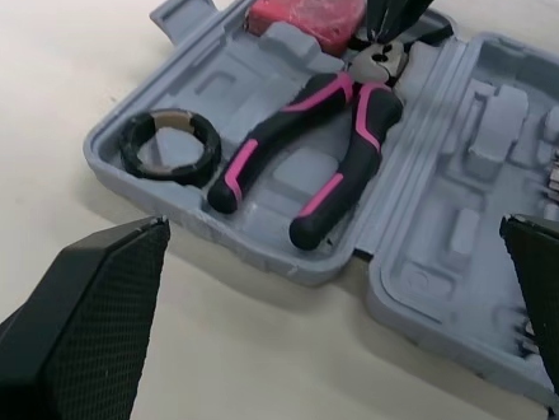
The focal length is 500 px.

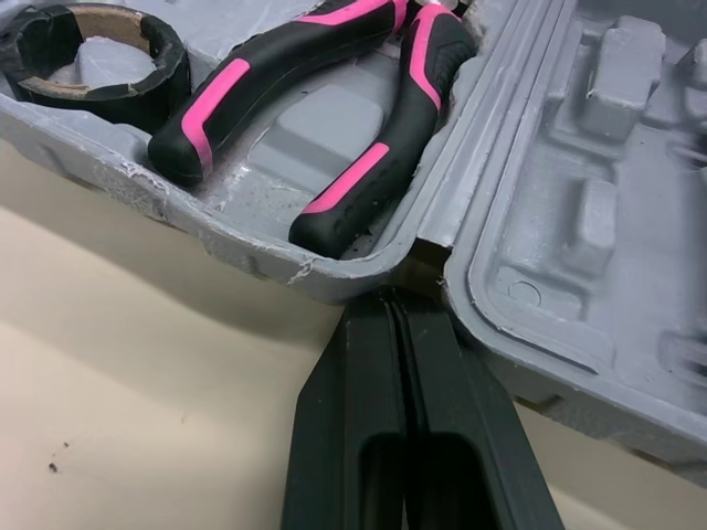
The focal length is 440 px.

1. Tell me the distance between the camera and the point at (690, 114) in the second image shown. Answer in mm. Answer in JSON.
{"result_mm": 132}
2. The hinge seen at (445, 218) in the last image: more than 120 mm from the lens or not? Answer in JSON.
{"result": false}
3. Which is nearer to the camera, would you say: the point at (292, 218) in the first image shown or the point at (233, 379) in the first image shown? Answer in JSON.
{"result": "point at (233, 379) in the first image shown"}
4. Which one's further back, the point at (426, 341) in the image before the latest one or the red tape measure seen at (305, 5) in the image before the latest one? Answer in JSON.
{"result": "red tape measure seen at (305, 5) in the image before the latest one"}
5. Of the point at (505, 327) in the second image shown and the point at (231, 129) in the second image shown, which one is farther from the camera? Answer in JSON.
{"result": "point at (231, 129) in the second image shown"}
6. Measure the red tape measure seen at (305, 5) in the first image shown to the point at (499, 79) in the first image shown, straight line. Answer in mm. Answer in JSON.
{"result_mm": 121}
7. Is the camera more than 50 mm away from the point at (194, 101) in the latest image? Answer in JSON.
{"result": true}
